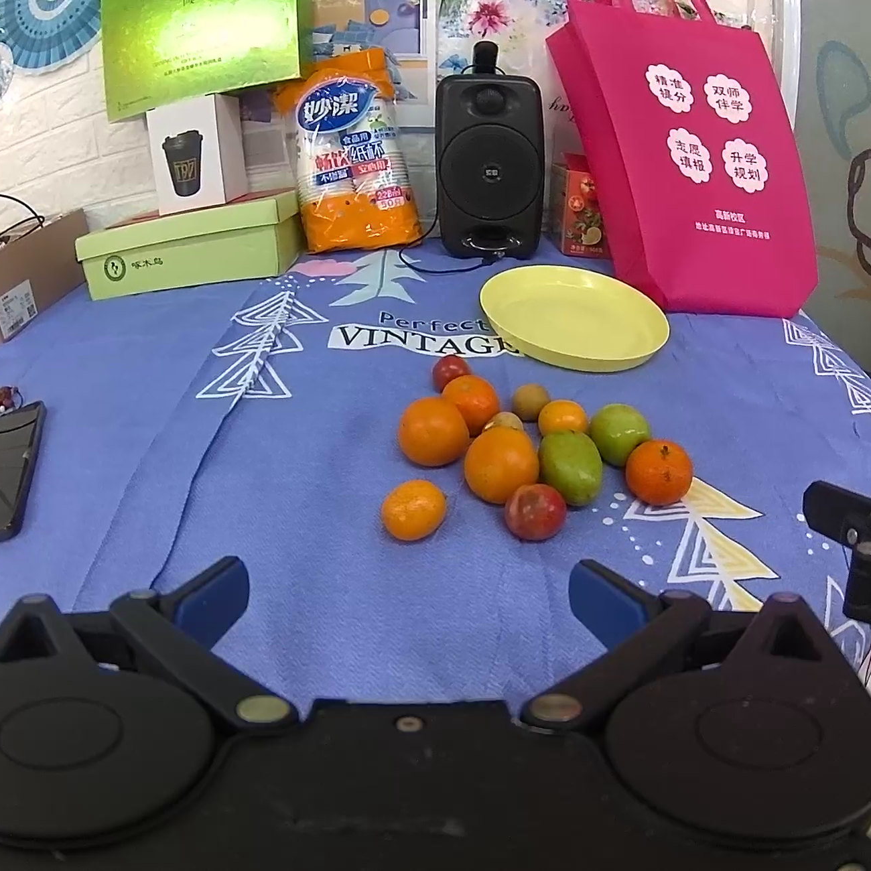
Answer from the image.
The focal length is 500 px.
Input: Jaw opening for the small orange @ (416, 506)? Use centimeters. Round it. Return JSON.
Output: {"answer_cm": 4}
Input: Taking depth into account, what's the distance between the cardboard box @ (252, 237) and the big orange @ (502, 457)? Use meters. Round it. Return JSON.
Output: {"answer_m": 0.42}
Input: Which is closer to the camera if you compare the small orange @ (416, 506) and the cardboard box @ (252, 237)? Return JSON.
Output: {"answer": "small orange"}
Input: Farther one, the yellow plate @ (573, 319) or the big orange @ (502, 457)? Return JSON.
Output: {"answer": "yellow plate"}
